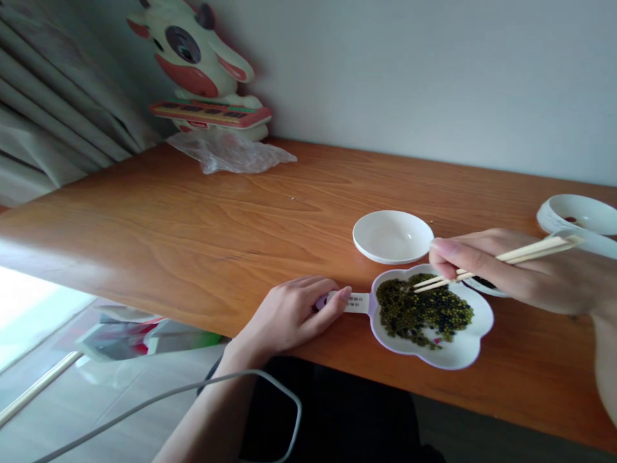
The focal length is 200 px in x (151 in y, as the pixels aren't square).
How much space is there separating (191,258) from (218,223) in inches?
3.65

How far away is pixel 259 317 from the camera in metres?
0.24

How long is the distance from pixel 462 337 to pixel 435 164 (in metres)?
0.50

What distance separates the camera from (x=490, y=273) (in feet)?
0.35

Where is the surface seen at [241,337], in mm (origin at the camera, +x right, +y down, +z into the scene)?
(-69, 153, 240)

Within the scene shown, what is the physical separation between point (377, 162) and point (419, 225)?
31.9cm

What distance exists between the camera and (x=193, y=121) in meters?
0.56

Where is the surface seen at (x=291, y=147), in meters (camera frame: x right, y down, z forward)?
(-0.038, -0.307, 0.580)

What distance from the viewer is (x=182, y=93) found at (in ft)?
1.93

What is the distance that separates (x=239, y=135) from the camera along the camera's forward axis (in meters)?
0.53

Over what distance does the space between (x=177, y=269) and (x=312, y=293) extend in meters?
0.23

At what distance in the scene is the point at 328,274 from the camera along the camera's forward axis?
1.011 feet

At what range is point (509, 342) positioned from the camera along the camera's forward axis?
0.19 m

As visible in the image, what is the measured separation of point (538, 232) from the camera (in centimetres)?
26.4

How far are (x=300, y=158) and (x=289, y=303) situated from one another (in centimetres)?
47.6

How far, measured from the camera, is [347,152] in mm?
535

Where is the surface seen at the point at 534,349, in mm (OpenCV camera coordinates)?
(271, 191, 182)
